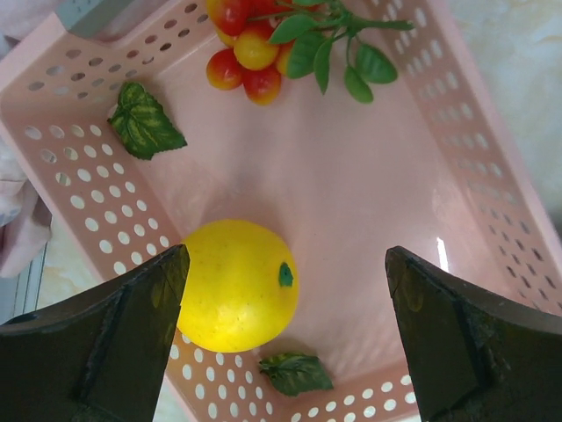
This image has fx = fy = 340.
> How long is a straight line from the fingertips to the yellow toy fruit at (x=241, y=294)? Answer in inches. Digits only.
1.9
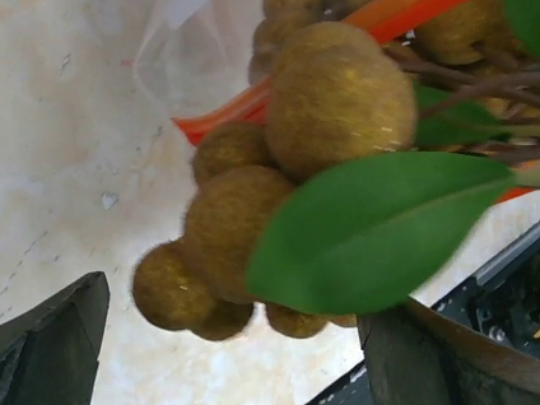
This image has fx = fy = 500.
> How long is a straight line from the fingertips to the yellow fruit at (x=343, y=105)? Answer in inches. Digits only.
3.0
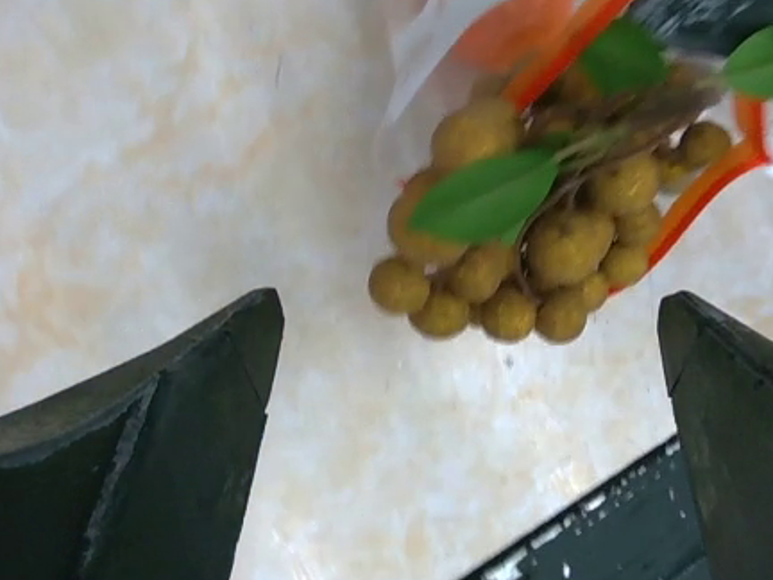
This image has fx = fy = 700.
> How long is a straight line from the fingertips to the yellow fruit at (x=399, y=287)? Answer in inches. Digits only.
3.5
